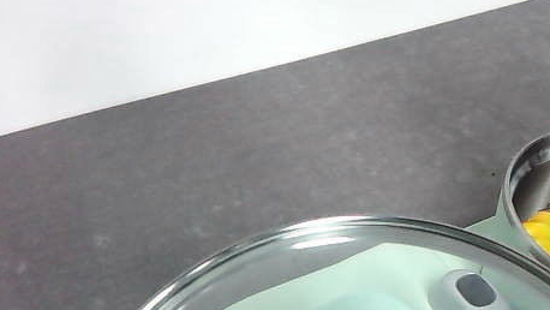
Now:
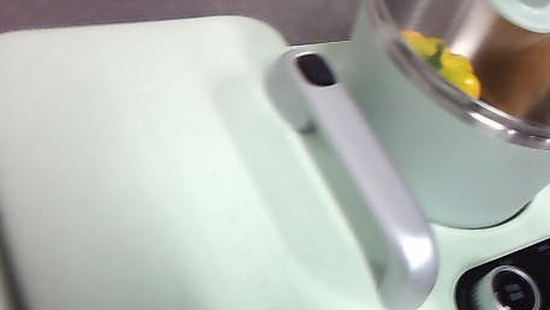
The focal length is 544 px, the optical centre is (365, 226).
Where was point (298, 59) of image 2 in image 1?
[458, 282]
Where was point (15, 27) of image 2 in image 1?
hidden
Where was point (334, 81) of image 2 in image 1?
[495, 297]
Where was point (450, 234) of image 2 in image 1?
out of view
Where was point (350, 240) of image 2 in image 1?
out of view
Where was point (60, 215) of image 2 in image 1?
out of view
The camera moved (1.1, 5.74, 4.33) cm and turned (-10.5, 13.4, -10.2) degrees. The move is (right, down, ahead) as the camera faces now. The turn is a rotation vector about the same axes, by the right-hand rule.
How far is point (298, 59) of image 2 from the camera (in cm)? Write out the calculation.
Same point in image 1: (458, 282)
Lens distortion: small
With the camera's turn undone = (458, 282) rotated by (10.5, -13.4, 10.2) degrees = (328, 186)
Disparity in y = 186 - 59 = 127 px
Pixels from centre = 186 - 226 = -40 px
Depth = (focal length * move down - pixels from centre * move ahead) / disparity = (544 * 5.74 - (-40) * 4.33) / 127 = (3122.56 - (-173.2)) / 127 = 3295.76 / 127 = 26.0 cm
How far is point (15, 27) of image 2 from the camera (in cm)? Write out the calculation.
Same point in image 1: hidden, so can't triangulate
Depth ~ 37.5 cm
